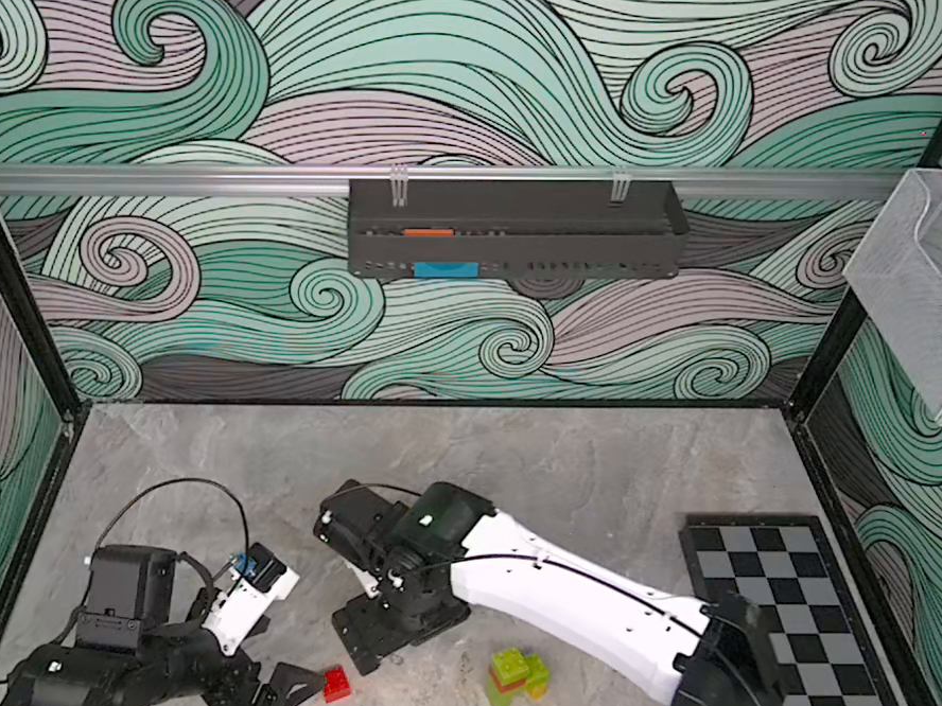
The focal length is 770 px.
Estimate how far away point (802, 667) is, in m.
0.90
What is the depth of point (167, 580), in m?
0.62
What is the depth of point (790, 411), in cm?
125.9
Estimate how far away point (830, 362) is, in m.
1.18
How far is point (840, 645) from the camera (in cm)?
92.6
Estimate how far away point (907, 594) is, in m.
1.03
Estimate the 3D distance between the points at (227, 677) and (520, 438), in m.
0.67
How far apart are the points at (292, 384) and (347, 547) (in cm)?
61.1
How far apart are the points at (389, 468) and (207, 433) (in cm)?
29.8
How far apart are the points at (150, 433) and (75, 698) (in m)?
0.73
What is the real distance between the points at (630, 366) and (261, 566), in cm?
78.6
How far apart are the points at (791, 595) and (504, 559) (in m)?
0.58
